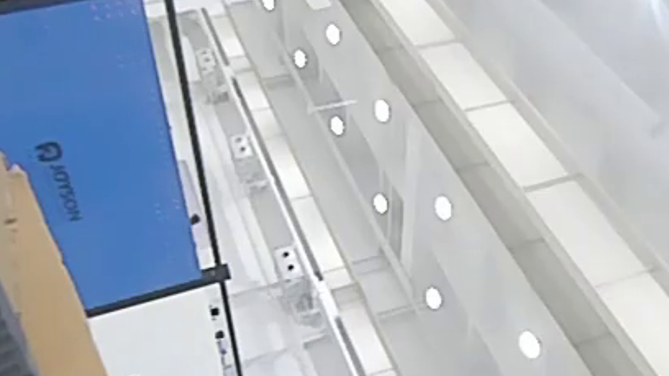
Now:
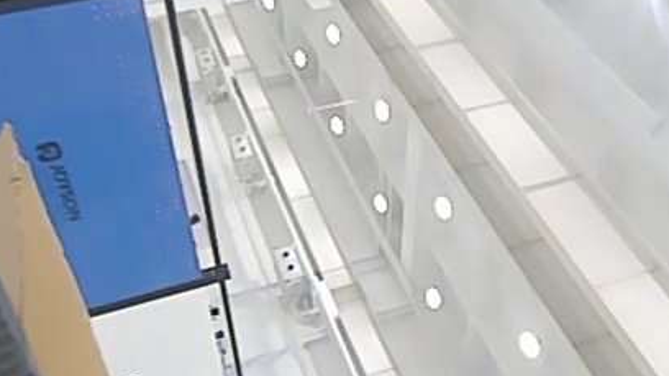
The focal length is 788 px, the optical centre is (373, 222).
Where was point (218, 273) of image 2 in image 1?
[218, 273]
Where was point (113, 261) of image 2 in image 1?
[112, 262]
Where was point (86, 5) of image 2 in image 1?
[86, 5]
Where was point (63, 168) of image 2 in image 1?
[62, 168]
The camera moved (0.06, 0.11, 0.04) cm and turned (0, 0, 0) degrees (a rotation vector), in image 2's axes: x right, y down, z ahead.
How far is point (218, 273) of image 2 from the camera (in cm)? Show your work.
Match in image 1: (218, 273)
Lens distortion: small
Corrected for the turn = (218, 273) rotated by (0, 0, 0) degrees = (218, 273)
Disparity in x = 218 - 218 = 0 px, too small to triangulate
Estimated depth ≈ 362.5 cm
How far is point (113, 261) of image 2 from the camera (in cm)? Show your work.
Match in image 1: (112, 262)
Lens distortion: small
Corrected for the turn = (112, 262) rotated by (0, 0, 0) degrees = (112, 262)
Disparity in x = 112 - 113 = -1 px, too small to triangulate
Estimated depth ≈ 333.2 cm
